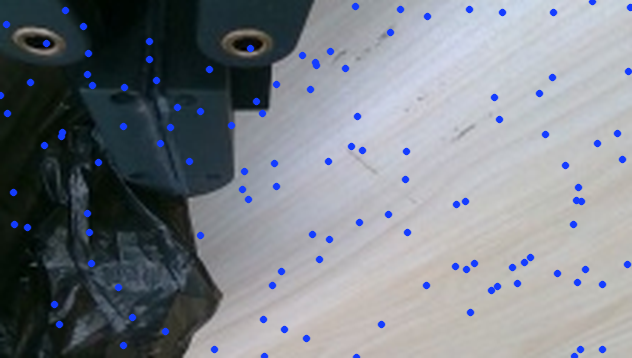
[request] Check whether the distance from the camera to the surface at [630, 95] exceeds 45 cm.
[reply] no
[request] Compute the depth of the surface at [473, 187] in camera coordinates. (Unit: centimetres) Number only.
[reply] 30.2
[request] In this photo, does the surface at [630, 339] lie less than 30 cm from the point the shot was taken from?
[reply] no
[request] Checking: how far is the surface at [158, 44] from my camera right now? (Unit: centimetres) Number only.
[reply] 8.1
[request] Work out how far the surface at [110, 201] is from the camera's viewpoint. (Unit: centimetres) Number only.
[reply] 12.3
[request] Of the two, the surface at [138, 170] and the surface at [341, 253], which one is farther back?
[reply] surface at [341, 253]
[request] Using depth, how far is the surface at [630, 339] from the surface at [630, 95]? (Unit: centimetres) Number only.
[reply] 16.4
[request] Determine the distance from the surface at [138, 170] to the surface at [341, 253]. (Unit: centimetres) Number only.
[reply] 23.8
